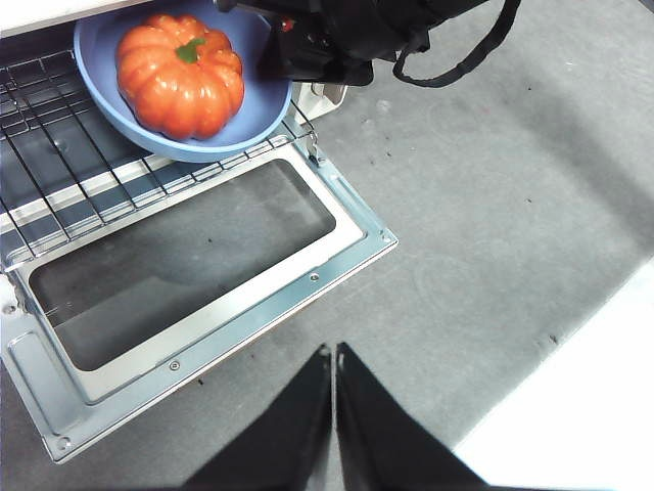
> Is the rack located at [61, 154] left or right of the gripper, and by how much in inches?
8.7 inches to the left.
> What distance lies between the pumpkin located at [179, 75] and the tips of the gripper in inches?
Approximately 9.8 inches.
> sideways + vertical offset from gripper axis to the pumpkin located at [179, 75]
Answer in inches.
4.0 inches to the left, 2.7 inches up.
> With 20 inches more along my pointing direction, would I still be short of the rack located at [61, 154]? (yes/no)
No.
